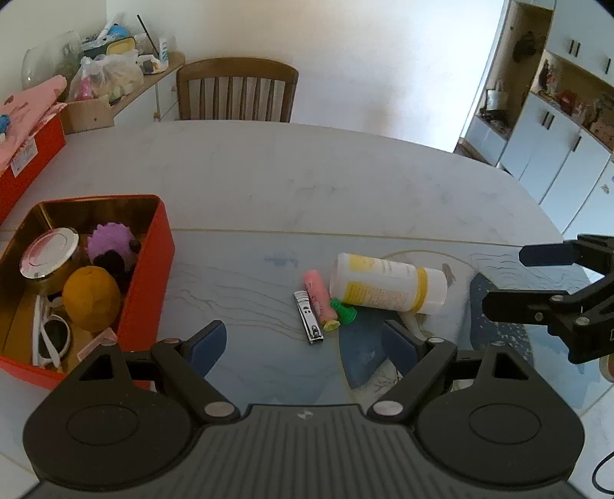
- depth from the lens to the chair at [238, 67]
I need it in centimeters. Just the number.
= 86.7
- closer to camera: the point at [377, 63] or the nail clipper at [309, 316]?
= nail clipper at [309, 316]
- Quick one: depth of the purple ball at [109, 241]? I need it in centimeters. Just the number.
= 21.4
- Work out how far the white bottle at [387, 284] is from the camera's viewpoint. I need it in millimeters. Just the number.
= 238
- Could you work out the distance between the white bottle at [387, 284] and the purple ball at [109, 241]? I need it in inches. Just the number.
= 9.8
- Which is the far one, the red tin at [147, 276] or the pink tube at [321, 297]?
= pink tube
